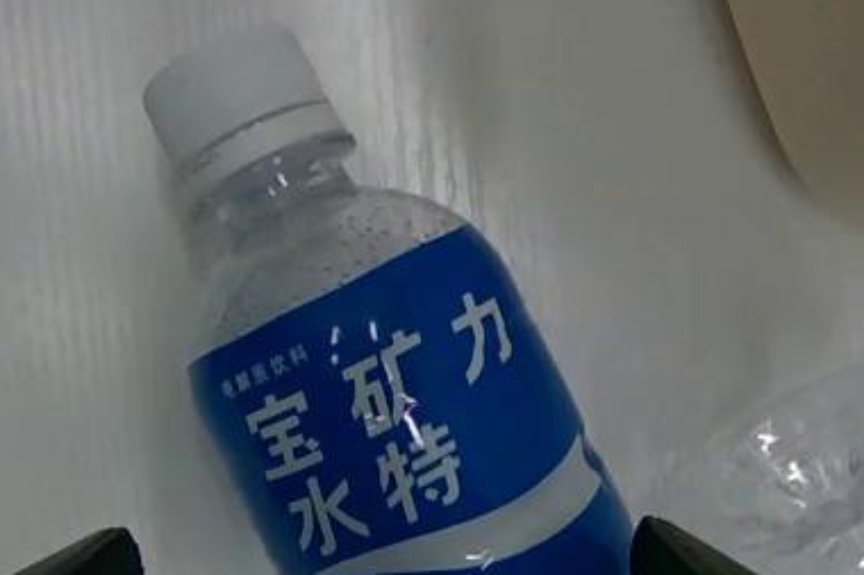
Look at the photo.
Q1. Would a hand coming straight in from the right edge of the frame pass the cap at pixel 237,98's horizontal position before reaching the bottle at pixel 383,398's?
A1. no

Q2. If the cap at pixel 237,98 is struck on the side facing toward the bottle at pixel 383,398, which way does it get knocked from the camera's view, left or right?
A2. left

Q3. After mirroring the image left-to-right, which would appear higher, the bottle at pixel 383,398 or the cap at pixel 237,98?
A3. the cap

